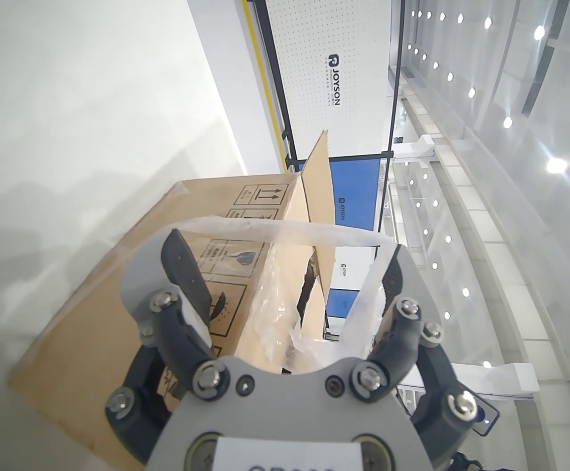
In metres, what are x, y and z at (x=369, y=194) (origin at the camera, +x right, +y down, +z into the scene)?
(0.983, -0.519, 2.665)

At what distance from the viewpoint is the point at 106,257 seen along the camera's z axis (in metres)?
0.188

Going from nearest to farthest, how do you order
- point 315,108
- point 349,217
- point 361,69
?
point 361,69
point 315,108
point 349,217

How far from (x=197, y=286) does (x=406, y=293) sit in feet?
0.309

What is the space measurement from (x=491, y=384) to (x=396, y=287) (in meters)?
8.202

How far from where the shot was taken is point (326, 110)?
2064 millimetres

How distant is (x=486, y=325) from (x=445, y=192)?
4.176 meters

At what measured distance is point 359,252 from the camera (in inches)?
137.54

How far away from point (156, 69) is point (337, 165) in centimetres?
242.5

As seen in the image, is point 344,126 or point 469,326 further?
point 469,326

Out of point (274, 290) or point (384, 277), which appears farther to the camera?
point (274, 290)

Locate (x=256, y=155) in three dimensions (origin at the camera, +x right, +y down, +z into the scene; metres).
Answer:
(-0.299, -0.687, 1.813)

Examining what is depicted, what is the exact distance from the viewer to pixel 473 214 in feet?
19.884

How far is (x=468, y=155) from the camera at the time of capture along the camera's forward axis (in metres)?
6.256

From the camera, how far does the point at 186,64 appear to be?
269 millimetres

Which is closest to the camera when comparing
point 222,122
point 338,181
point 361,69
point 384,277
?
point 384,277

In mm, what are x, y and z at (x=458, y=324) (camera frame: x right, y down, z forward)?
(5183, 2772, 6340)

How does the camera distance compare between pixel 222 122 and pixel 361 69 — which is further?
pixel 361 69

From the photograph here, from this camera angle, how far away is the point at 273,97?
81.56 inches

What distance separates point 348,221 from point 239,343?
3.080 meters

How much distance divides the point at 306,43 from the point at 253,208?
7.161ft

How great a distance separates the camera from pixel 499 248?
5.734 m

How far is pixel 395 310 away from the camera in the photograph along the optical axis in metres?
0.079
